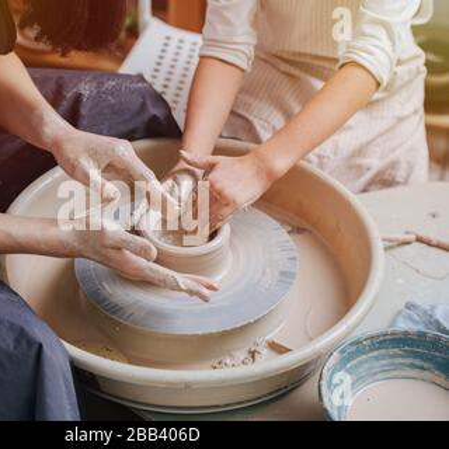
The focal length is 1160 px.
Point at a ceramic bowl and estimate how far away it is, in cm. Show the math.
Position in the image: (191, 256)
Opposite edges: (141, 233), (230, 264)
Apparent size = √((230 − 141)² + (264 − 233)²) = 94 px
True size ≈ 12.3 cm
Depth = focal length × true size / apparent size = 1160 × 12.3 / 94 = 151.8 cm
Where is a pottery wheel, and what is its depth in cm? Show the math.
Position in the image: (226, 305)
Opposite edges: (100, 307), (296, 263)
Apparent size = √((296 − 100)² + (307 − 263)²) = 201 px
True size ≈ 26.1 cm
Depth = focal length × true size / apparent size = 1160 × 26.1 / 201 = 150.6 cm
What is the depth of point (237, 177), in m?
1.553
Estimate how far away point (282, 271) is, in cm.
153.3
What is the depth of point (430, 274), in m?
1.554
